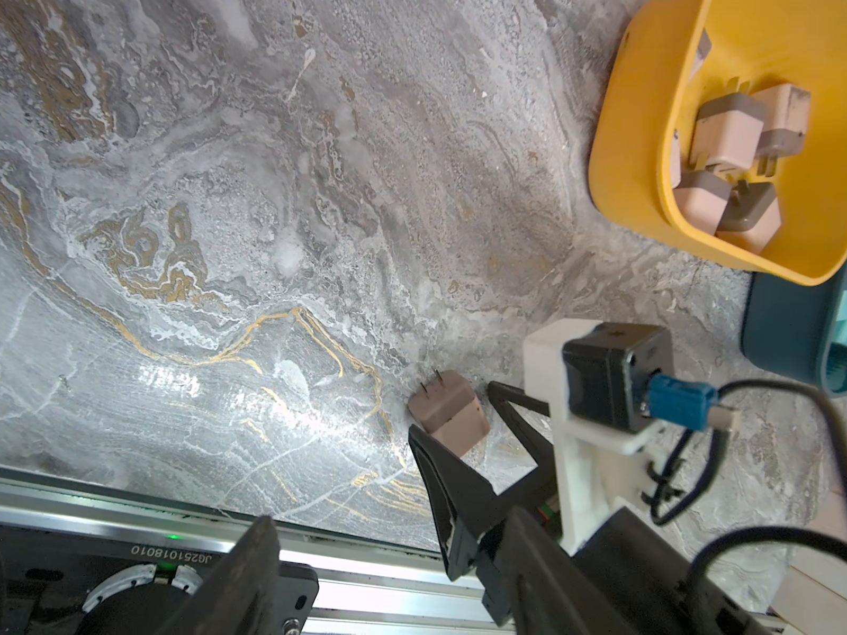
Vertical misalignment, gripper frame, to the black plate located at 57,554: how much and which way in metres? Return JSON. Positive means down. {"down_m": 0.10}
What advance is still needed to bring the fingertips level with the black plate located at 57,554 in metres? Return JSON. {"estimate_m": 0.06}
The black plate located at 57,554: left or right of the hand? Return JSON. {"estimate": "left"}
